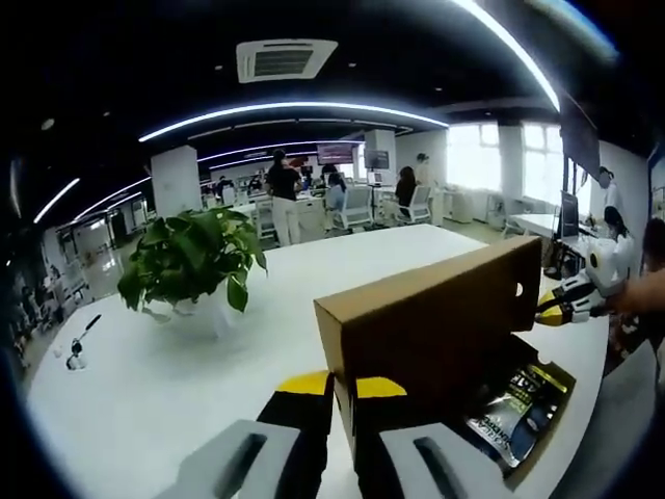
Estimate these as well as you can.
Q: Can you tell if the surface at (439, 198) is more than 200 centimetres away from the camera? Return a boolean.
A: true
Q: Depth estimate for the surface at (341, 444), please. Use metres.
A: 0.229 metres
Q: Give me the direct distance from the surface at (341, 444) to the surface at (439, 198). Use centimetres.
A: 405.4 centimetres
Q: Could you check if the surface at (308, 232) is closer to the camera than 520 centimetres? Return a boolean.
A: true
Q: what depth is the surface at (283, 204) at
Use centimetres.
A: 258.6 centimetres
